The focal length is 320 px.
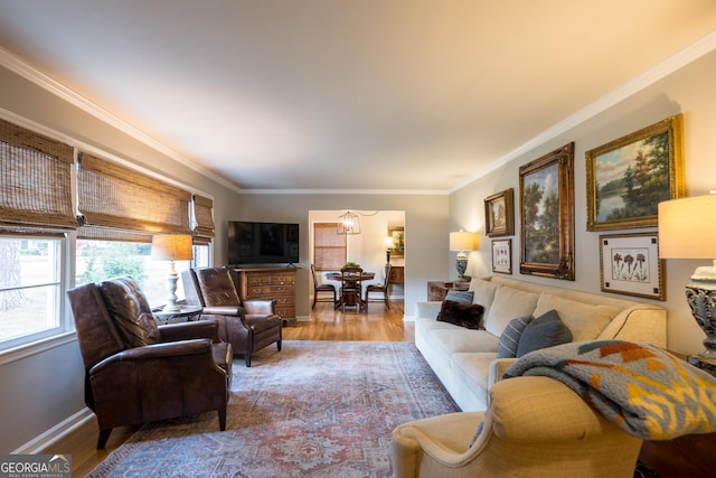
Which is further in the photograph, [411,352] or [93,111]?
[411,352]

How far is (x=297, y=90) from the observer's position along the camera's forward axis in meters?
2.21

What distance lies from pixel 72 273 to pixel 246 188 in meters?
3.55

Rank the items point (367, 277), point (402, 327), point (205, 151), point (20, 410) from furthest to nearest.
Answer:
point (367, 277), point (402, 327), point (205, 151), point (20, 410)

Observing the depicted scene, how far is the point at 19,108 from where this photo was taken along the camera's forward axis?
1930 mm

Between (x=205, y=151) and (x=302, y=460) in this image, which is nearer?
(x=302, y=460)

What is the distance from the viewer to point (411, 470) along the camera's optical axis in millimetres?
1265

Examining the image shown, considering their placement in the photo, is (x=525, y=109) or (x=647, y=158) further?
(x=525, y=109)

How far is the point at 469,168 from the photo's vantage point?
169 inches

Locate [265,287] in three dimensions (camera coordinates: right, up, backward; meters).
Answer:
(-1.47, -0.76, -5.16)

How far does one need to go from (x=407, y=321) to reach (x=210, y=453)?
4.13m

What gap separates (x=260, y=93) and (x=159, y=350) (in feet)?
6.05

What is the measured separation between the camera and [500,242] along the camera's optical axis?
12.8 ft

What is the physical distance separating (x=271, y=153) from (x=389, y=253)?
526 cm

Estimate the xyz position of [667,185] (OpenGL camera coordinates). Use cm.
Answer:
(178, 31, -187)

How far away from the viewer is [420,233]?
581cm

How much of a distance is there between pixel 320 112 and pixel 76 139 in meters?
1.76

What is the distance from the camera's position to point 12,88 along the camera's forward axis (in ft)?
6.22

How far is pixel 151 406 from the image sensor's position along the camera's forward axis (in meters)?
2.11

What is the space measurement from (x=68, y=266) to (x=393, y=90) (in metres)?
2.58

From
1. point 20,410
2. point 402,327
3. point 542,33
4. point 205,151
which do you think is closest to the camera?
point 542,33

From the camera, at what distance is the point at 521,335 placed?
7.46 feet

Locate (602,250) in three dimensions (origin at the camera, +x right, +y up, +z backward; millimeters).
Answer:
(1773, -81, -2357)
